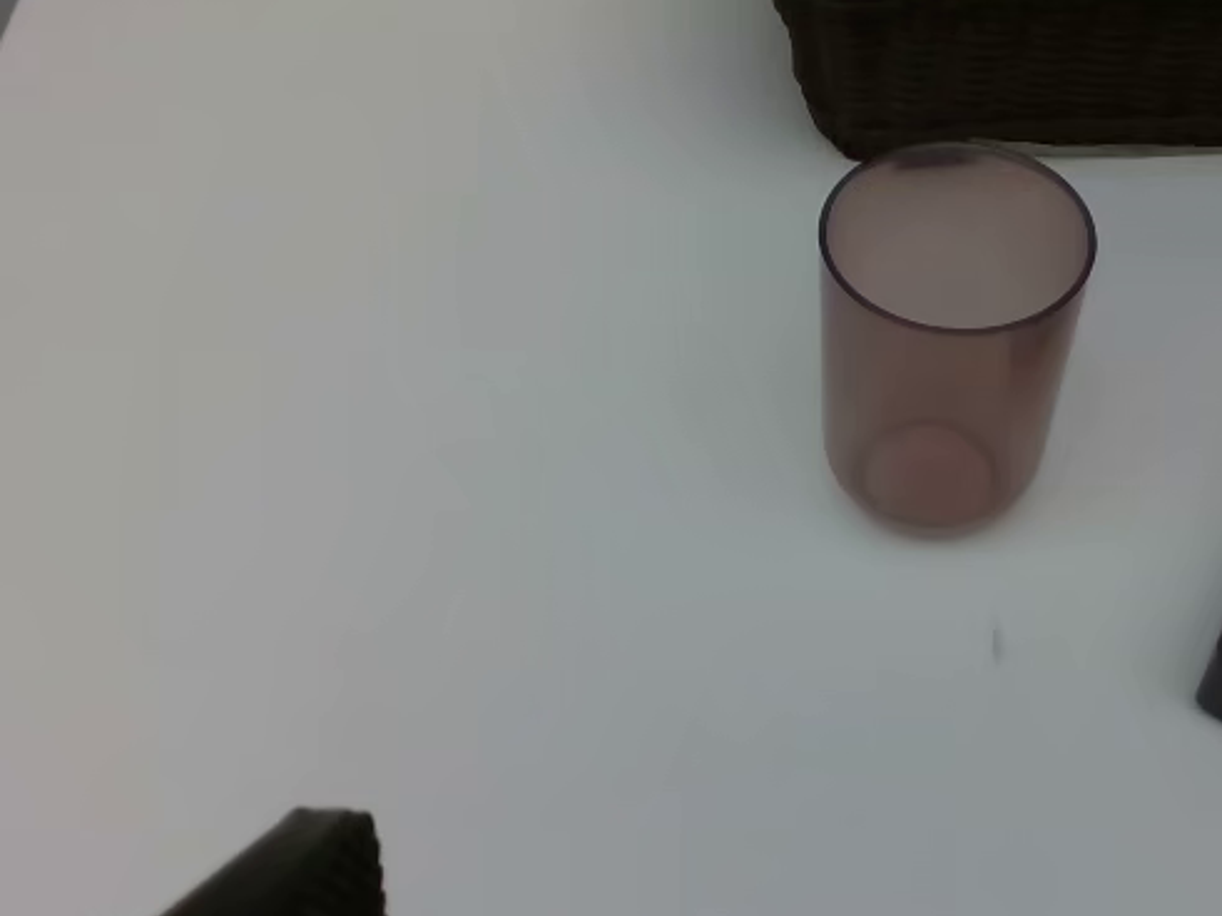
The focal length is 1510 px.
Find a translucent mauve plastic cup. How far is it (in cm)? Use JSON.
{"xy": [959, 334], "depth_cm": 36.5}
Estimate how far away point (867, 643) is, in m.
0.429
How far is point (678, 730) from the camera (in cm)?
41.2
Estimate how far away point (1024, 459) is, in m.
0.433
